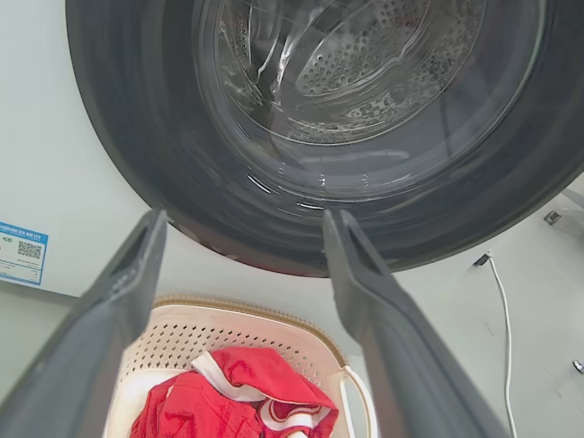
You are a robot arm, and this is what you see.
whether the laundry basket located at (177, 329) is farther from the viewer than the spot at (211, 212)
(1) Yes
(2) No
1
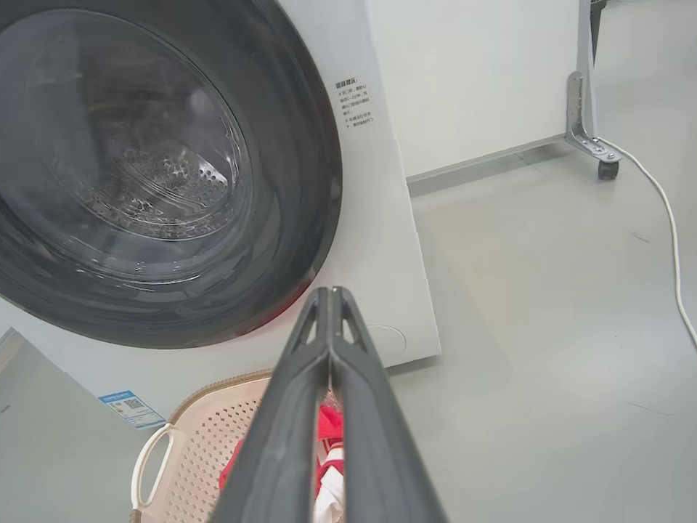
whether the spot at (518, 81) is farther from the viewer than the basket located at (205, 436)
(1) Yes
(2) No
1
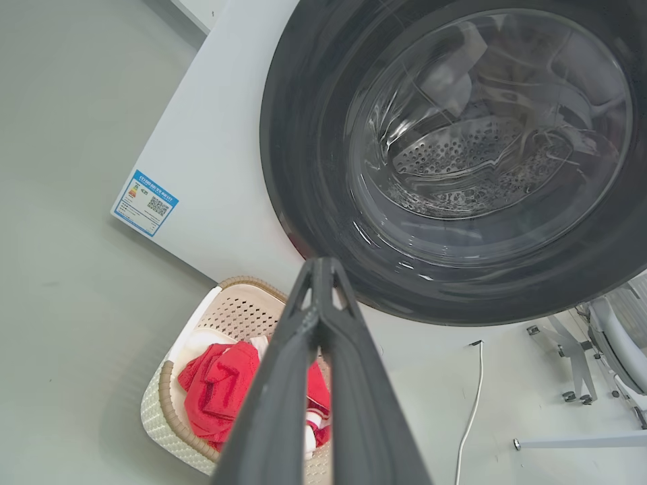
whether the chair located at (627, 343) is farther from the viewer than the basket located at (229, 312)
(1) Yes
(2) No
1
